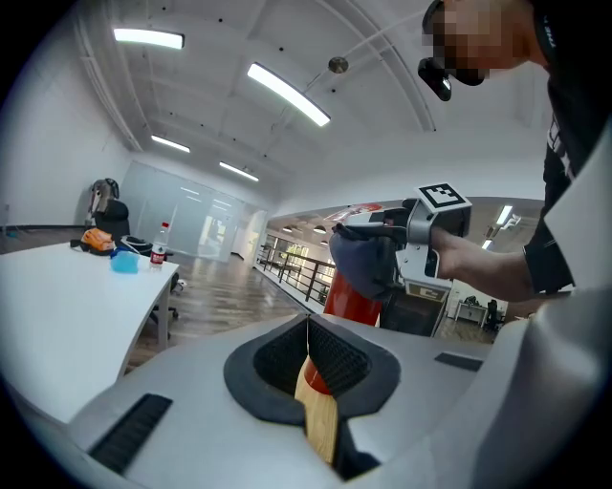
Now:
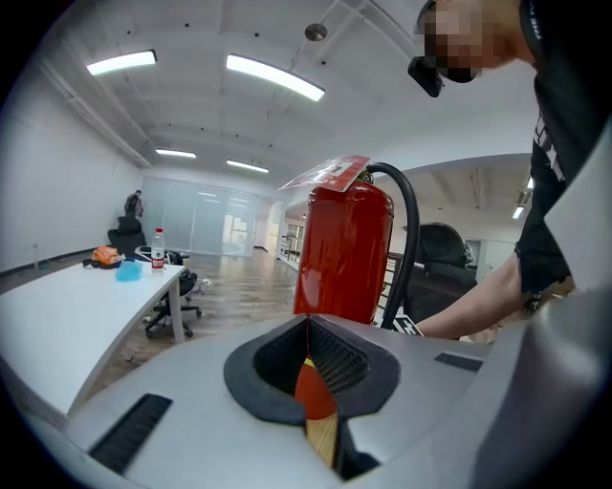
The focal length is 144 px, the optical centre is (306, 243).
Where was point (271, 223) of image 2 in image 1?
[250, 231]
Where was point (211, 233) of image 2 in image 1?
[189, 232]
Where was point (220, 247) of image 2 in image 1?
[196, 248]
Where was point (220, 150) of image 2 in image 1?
[214, 150]
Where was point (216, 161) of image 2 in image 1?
[208, 160]
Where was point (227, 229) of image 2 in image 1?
[205, 230]
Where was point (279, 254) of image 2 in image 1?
[255, 263]
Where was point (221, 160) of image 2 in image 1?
[213, 161]
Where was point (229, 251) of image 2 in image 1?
[205, 254]
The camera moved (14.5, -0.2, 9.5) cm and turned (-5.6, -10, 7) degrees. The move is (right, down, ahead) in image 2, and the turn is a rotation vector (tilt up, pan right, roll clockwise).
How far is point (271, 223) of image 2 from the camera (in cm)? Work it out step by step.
Same point in image 1: (250, 231)
Lens distortion: small
With the camera's turn undone = (250, 231) rotated by (5.6, 10, -7) degrees = (275, 223)
Parallax in x = 275 - 271 = 4 px, too small to triangulate
Depth by eye ≈ 584.1 cm
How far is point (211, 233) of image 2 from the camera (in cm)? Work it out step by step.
Same point in image 1: (189, 232)
Lens distortion: too large to triangulate
Depth by eye ≈ 450.5 cm
